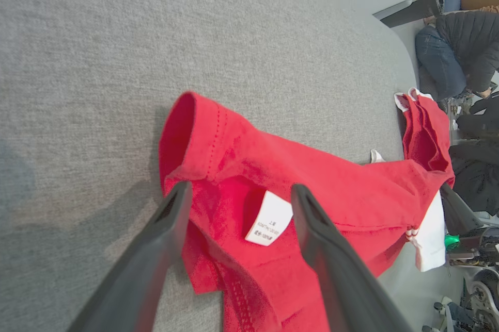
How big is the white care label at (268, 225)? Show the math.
Real size ≈ 2.9 cm
Opposite edges: (261, 244), (281, 198)
Size in pixels = √((281 − 261)² + (244 − 198)²) = 50 px
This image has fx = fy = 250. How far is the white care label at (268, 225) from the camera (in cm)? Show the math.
Distance from the camera = focal length × real size ÷ size in pixels = 250 × 2.9 ÷ 50 = 14.5 cm
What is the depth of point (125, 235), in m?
0.115
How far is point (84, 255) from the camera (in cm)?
10.4
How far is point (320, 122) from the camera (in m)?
0.226
